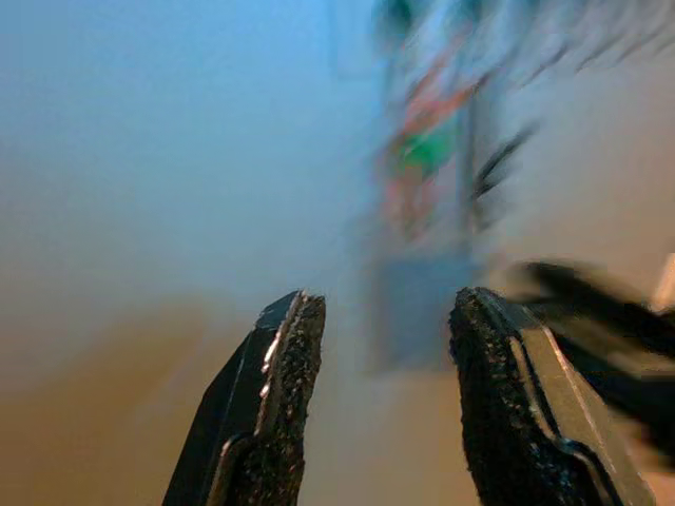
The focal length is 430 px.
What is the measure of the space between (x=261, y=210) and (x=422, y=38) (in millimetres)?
100

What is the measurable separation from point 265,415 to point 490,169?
19.5 centimetres

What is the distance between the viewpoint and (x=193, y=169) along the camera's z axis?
16.9cm

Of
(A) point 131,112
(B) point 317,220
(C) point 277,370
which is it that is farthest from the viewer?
(B) point 317,220

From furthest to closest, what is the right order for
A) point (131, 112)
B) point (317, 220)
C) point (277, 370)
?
1. point (317, 220)
2. point (131, 112)
3. point (277, 370)

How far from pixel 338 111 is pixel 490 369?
133 millimetres

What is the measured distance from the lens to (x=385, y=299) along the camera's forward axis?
238 mm

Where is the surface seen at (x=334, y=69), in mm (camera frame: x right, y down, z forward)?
(-3, -73, 172)

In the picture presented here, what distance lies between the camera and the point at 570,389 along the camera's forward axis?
69 millimetres

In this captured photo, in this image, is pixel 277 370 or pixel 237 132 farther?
pixel 237 132

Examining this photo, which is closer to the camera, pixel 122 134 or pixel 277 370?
pixel 277 370

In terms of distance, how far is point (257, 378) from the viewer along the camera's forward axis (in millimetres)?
75

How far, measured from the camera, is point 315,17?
0.160 meters

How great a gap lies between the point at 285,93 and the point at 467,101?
3.49 inches

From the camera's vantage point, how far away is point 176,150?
0.536ft

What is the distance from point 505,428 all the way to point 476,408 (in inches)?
0.53

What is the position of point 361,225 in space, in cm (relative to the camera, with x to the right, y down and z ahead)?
(1.0, -1.3, 21.2)

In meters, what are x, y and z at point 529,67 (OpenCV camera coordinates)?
(0.093, -0.090, 0.210)

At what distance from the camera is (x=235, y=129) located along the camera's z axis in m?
0.168

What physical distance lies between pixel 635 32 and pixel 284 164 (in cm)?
20.6

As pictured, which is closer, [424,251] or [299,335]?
[299,335]

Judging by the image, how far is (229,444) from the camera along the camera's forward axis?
66 millimetres

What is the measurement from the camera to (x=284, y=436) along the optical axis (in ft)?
0.252
